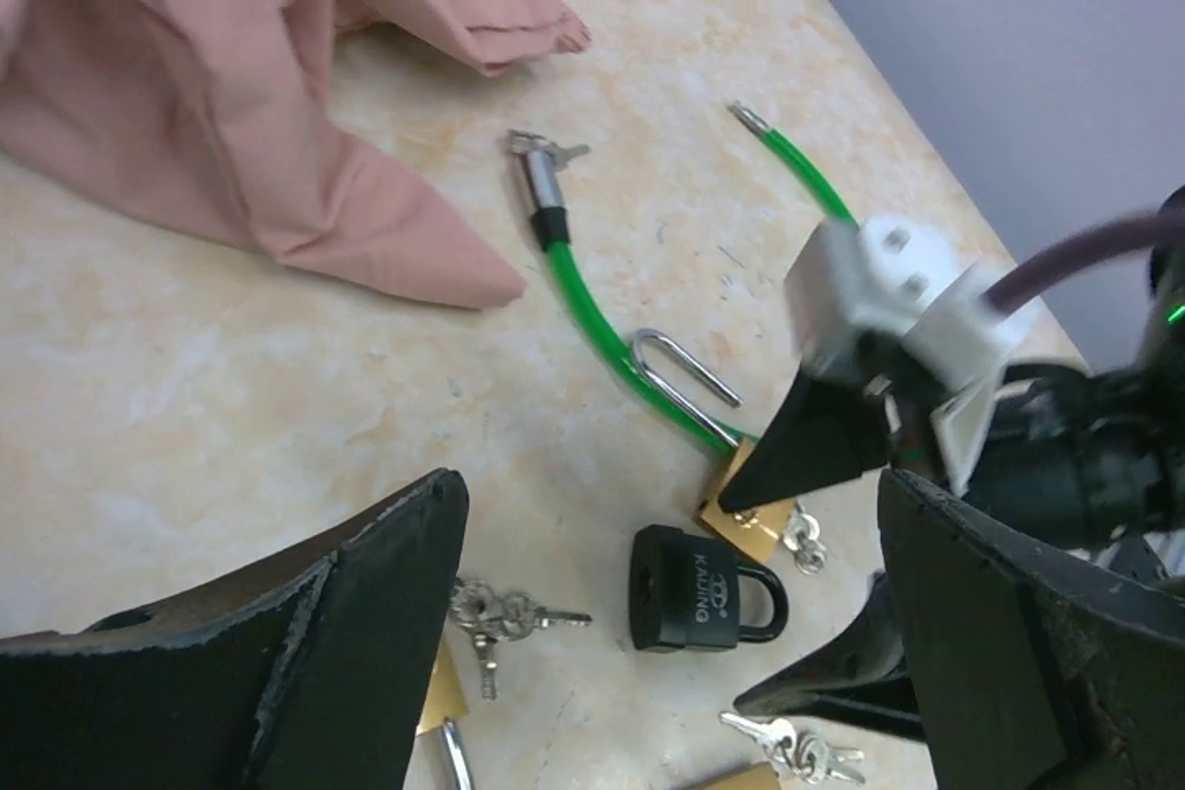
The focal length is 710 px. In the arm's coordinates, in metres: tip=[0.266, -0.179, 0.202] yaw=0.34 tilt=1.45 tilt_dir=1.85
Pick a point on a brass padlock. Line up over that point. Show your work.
Brass padlock: at (446, 706)
Going straight down, the gripper lands at: (457, 658)
Offset right in the image ≈ -0.003 m
Offset up in the image ≈ -0.021 m
Image right, in the arm's axes = (cos(yaw), sin(yaw)) = (cos(0.34), sin(0.34)) = (0.943, 0.333)
Image up, in the arm's axes = (-sin(yaw), cos(yaw)) = (-0.333, 0.943)
Move = offset right · image right + offset up · image up = -0.003 · (0.943, 0.333) + (-0.021) · (-0.333, 0.943) = (0.004, -0.021) m
New position = tip + move = (0.266, -0.179) + (0.004, -0.021) = (0.270, -0.200) m
Length of the move = √(0.004² + (-0.021)²) = 0.021 m
Lined up before the move (within 0.02 m)? 0.021 ≥ 0.02, so no
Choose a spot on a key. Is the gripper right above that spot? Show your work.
Key: at (777, 736)
Going straight down, the gripper lands at: (457, 658)
Offset right in the image ≈ 0.162 m
Offset up in the image ≈ -0.019 m
Image right, in the arm's axes = (cos(yaw), sin(yaw)) = (cos(0.34), sin(0.34)) = (0.943, 0.333)
Image up, in the arm's axes = (-sin(yaw), cos(yaw)) = (-0.333, 0.943)
Move = offset right · image right + offset up · image up = 0.162 · (0.943, 0.333) + (-0.019) · (-0.333, 0.943) = (0.159, 0.036) m
New position = tip + move = (0.266, -0.179) + (0.159, 0.036) = (0.425, -0.143) m
Length of the move = √(0.159² + 0.036²) = 0.163 m
Lined up (within 0.02 m)? 0.163 ≥ 0.02, so no
